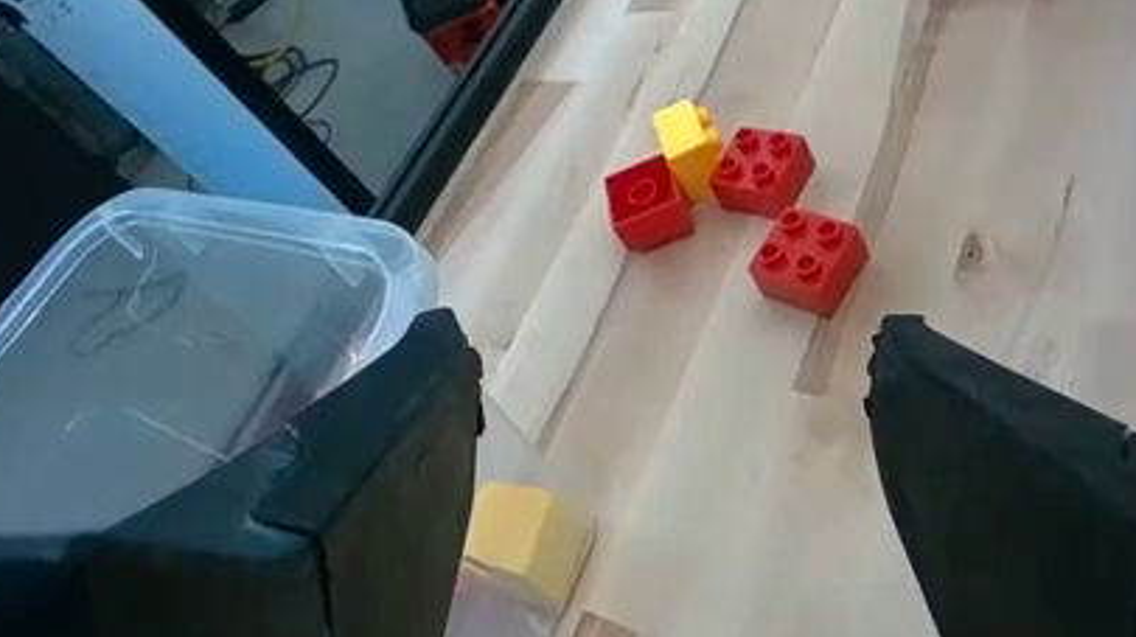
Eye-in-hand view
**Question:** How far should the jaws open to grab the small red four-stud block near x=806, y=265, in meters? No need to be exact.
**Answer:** approx. 0.04 meters

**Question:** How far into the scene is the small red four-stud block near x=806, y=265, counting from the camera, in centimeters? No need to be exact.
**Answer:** approx. 34 centimeters

